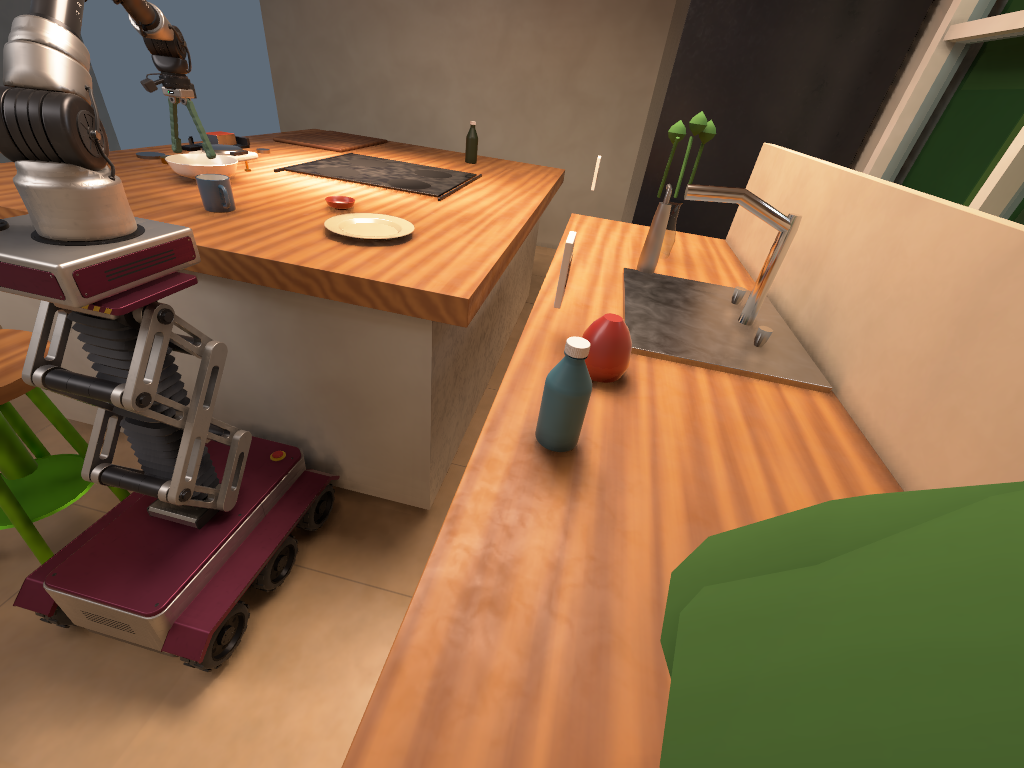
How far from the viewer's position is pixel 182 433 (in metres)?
1.09

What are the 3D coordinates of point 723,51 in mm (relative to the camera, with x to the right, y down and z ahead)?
(1126, -1770, 2326)

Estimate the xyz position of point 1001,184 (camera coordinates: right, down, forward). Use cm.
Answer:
(157.5, -64.2, 140.5)

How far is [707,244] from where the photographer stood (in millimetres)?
1821

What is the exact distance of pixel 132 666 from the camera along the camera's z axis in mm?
1159

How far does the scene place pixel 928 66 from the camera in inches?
72.51

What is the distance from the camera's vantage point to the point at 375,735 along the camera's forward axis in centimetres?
37.0

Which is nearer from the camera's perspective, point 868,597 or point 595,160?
point 868,597

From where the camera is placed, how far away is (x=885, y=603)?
0.379 ft

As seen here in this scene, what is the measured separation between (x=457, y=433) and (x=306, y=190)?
1.12m

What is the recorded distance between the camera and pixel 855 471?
0.73 m

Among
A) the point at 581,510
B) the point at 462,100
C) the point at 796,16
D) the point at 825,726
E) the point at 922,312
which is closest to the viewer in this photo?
the point at 825,726

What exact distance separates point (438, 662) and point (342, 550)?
1232 millimetres

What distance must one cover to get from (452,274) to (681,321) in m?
0.61

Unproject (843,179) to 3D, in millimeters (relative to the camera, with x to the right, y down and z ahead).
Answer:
(815, -503, 1074)

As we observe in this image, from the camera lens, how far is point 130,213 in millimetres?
863

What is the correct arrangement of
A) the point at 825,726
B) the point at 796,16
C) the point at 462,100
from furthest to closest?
1. the point at 462,100
2. the point at 796,16
3. the point at 825,726

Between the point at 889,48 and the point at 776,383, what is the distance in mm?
2481

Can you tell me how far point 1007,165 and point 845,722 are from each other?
210.8cm

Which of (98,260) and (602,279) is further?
(602,279)

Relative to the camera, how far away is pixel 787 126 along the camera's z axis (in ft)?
8.01

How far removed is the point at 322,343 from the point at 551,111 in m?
3.59

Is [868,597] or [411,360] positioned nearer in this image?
[868,597]
